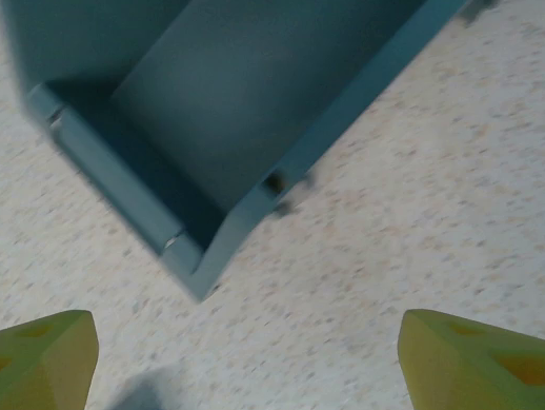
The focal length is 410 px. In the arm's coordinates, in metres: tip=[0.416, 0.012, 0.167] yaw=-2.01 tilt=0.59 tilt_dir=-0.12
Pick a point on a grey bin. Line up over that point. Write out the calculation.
Grey bin: pixel (249, 57)
Spot straight below the gripper: (299, 260)
Error right in the picture ≈ -0.028 m
Error up in the picture ≈ 0.123 m
Picture right, in the arm's axes = (cos(yaw), sin(yaw)) = (cos(-2.01), sin(-2.01)) = (-0.425, -0.905)
Picture up, in the arm's axes = (-sin(yaw), cos(yaw)) = (0.905, -0.425)
Move = error right * picture right + error up * picture up = -0.028 * (-0.425, -0.905) + 0.123 * (0.905, -0.425) = (0.123, -0.027) m
Target = tip + move = (0.416, 0.012) + (0.123, -0.027) = (0.539, -0.015) m
Distance to move = sqrt(0.123^2 + (-0.027)^2) = 0.126 m
Lined up to begin with (within 0.02 m)? 0.126 >= 0.02, so no
